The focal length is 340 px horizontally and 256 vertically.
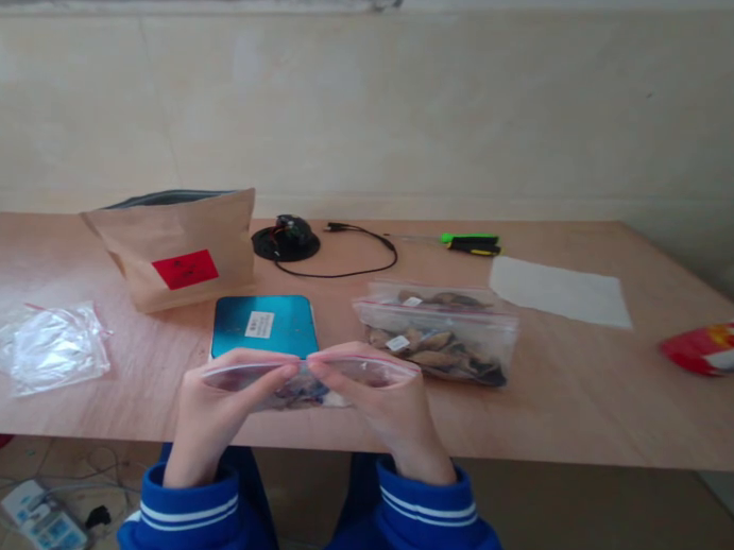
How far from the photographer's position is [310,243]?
23.30 inches

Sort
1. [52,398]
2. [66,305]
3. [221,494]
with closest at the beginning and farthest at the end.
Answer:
[221,494] → [52,398] → [66,305]

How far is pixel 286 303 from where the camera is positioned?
44.9cm

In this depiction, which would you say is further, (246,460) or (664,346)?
(664,346)

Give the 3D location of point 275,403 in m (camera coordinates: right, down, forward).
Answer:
(-0.079, 0.153, 0.288)

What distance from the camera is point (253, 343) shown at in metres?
0.383

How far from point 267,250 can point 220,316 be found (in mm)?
211

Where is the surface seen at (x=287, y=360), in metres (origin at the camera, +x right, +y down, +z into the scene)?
(-0.058, 0.085, 0.245)

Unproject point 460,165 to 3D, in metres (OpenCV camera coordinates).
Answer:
(0.140, -0.239, 0.645)

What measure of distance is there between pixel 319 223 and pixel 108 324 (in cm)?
43.5

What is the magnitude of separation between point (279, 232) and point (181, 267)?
0.818 feet

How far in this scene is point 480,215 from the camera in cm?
75.4

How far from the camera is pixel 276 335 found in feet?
1.315

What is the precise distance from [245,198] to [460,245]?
430 millimetres

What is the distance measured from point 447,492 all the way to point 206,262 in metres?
0.342

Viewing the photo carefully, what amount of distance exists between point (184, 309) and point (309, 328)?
0.188 meters

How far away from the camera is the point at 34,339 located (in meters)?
0.328

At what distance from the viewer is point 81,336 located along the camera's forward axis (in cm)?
35.2

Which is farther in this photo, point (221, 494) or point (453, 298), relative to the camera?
point (453, 298)

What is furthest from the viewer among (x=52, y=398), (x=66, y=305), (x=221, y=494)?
(x=66, y=305)

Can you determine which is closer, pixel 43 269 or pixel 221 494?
pixel 221 494

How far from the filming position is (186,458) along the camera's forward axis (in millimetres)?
204

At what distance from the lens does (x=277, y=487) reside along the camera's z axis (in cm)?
72.5
